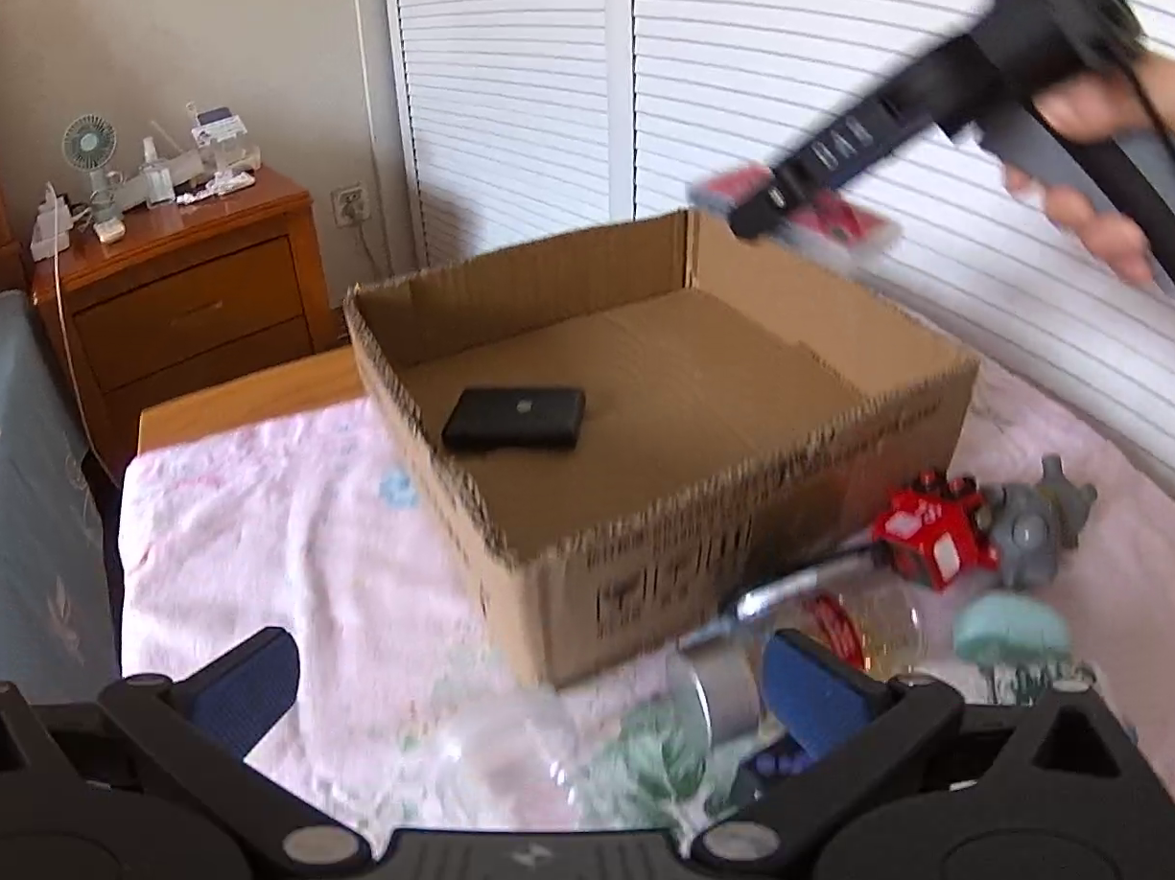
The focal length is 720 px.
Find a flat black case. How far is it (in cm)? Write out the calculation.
Position in the image: (512, 419)
Endpoints: (446, 419), (582, 419)
Apparent span = 582 − 446 = 136 px
Physical span ≈ 6.9 cm
Distance from the camera = focal length × physical span ÷ apparent span = 720 × 6.9 ÷ 136 = 36.5 cm
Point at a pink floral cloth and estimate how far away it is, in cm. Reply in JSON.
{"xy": [270, 532], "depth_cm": 34.5}
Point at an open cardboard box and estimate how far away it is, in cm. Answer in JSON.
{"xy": [730, 513], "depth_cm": 25.0}
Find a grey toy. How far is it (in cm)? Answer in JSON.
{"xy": [1037, 518], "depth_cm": 26.1}
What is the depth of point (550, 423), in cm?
35.4
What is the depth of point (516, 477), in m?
0.340
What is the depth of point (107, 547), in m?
0.915
